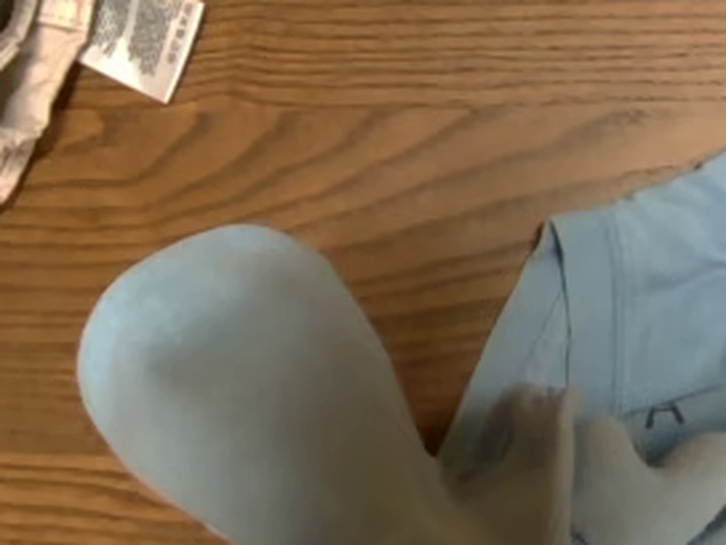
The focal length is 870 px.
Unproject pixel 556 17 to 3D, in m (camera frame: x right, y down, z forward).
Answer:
(0.064, -0.083, 0.289)

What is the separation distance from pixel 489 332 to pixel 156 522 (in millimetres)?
136

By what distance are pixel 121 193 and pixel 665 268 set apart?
189 mm

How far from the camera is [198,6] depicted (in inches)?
12.22

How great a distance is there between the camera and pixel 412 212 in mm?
295

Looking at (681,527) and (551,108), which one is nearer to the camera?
(681,527)

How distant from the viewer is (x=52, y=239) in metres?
0.322

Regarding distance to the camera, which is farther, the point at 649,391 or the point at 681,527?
the point at 649,391

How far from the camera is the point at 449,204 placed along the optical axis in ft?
0.960

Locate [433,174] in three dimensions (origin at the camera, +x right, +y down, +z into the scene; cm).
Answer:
(2.4, -3.2, 29.4)

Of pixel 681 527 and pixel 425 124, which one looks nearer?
pixel 681 527

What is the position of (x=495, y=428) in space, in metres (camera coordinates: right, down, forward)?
(0.043, 0.051, 0.279)

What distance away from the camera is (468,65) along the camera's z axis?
11.58 inches

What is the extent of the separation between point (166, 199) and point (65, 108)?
0.164 ft

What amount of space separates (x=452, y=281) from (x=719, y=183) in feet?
0.302

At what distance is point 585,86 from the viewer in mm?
285

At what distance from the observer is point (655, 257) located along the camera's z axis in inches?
10.89

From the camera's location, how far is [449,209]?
29.2cm

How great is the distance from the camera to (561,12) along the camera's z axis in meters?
0.288

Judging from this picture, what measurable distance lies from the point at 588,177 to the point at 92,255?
0.175 metres

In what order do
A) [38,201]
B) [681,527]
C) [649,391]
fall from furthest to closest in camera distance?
[38,201], [649,391], [681,527]

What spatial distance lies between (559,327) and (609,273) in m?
0.024

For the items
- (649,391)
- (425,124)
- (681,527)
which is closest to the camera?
(681,527)
